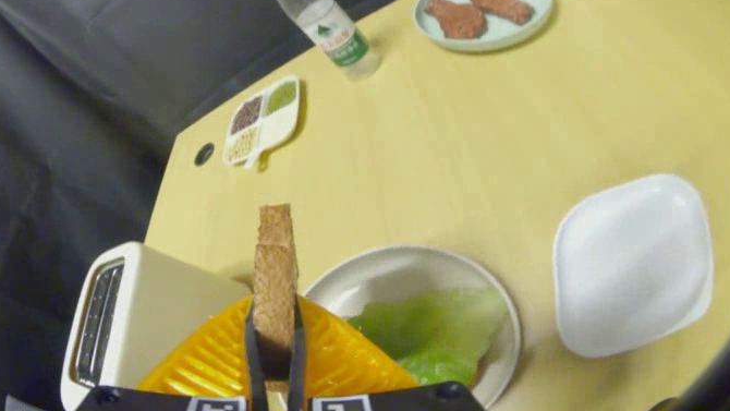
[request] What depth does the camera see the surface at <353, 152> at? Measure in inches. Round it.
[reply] 17 in
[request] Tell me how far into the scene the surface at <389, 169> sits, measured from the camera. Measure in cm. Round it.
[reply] 39 cm
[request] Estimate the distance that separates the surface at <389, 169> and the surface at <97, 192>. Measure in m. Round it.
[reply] 0.73 m
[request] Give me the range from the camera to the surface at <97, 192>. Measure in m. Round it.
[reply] 0.69 m
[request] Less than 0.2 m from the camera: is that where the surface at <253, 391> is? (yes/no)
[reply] yes
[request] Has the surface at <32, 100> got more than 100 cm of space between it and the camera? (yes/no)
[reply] no
